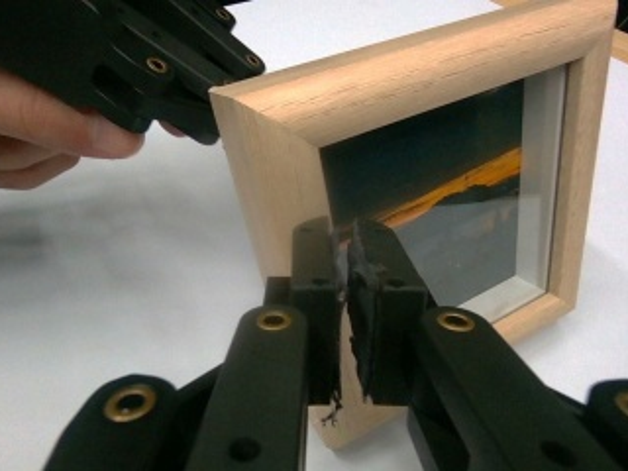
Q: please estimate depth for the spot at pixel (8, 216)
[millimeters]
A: Approx. 227 mm.
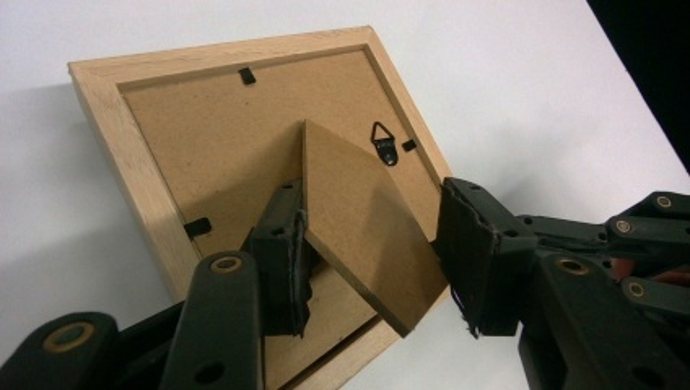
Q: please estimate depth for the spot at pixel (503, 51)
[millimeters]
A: Approx. 267 mm.
